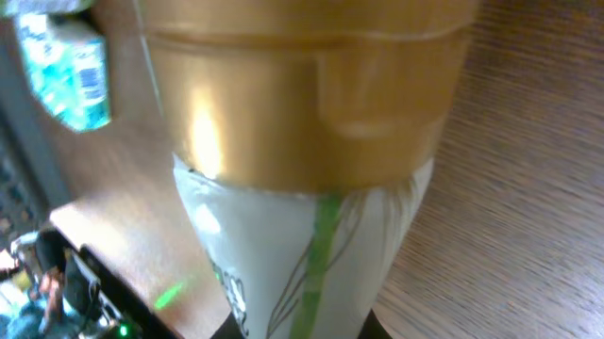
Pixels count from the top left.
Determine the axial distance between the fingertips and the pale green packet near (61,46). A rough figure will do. 0.12 metres
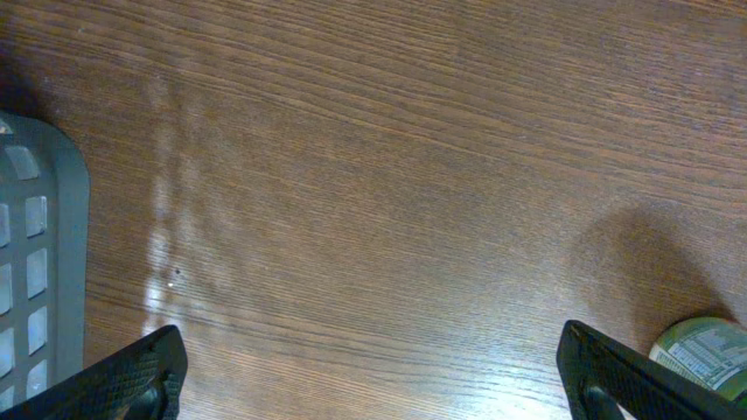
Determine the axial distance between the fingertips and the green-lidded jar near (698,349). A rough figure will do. 0.10 metres
